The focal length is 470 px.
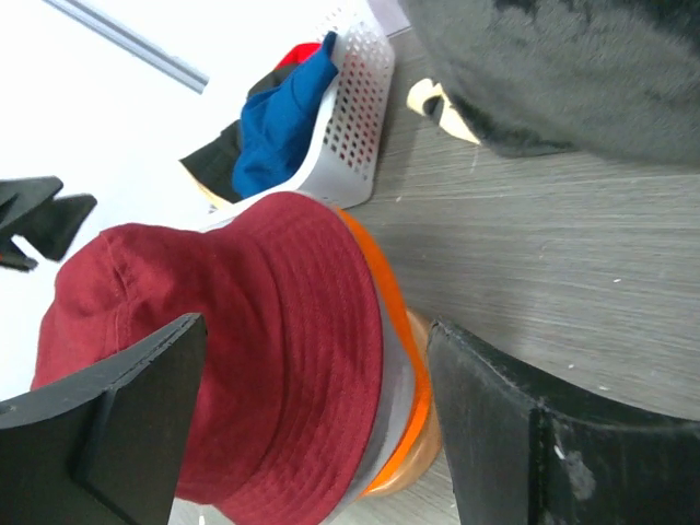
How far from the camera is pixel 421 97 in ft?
1.45

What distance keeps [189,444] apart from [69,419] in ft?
0.54

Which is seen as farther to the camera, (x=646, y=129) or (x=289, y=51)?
(x=289, y=51)

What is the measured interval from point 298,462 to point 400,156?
1.056 ft

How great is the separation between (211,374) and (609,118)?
0.24 meters

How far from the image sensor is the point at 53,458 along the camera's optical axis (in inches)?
2.52

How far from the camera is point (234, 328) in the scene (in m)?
0.23

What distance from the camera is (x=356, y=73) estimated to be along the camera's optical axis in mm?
453

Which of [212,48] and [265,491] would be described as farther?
[212,48]

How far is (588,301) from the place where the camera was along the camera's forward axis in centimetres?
29.7

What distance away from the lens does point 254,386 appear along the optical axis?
22.8 cm

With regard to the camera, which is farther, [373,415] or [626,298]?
[626,298]

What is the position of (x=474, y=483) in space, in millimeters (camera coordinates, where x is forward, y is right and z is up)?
(106, 27, -49)

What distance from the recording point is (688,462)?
0.05 meters

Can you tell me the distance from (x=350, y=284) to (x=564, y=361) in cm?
14.3

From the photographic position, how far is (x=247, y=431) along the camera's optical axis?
0.23m

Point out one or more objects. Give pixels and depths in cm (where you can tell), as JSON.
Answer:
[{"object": "orange brim", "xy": [389, 295]}, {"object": "wooden stand", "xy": [417, 438]}, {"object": "grey brim", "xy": [392, 405], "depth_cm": 25.1}]

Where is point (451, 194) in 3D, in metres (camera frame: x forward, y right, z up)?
(0.410, 0.085, 0.058)
